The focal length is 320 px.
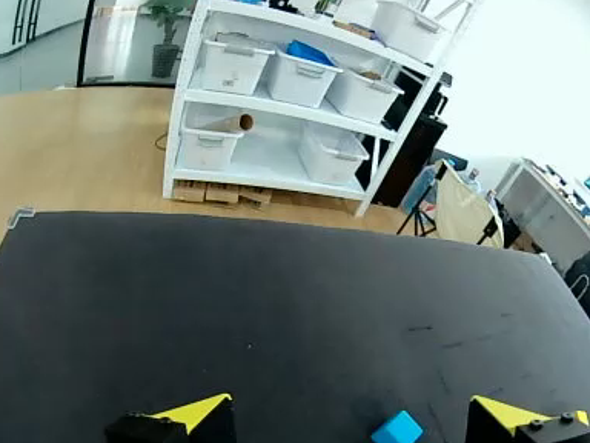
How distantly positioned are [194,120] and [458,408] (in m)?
1.65

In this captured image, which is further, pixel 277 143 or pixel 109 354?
pixel 277 143

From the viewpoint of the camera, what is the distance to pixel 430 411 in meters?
0.28

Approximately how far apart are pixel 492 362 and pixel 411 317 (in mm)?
144

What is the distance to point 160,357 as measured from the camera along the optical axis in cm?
25.8

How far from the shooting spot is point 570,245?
2.30m

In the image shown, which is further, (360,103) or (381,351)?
(360,103)

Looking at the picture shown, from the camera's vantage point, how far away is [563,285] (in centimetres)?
64.8

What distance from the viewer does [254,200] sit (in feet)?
5.59

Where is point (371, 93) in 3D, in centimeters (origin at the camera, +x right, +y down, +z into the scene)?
(33.9, -63.3, 145.6)

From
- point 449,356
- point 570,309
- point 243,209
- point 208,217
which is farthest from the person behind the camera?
point 243,209

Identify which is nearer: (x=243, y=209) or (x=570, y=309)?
(x=570, y=309)

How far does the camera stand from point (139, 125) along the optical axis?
2.19 meters

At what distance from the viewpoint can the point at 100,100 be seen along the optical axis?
7.927 feet

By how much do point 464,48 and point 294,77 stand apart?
57.00 inches

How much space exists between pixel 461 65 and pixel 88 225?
8.059ft

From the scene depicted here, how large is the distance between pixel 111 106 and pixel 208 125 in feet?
5.01

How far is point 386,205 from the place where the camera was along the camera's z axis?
2156 mm

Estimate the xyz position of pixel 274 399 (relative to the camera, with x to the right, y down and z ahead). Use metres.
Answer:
(-0.023, 0.156, 0.258)

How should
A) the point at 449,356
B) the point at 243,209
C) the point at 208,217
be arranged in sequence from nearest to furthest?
the point at 449,356 < the point at 208,217 < the point at 243,209

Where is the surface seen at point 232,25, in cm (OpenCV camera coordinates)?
(-37.0, -106.0, 149.2)

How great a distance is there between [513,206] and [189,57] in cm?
316.4

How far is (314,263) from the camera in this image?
0.41 metres
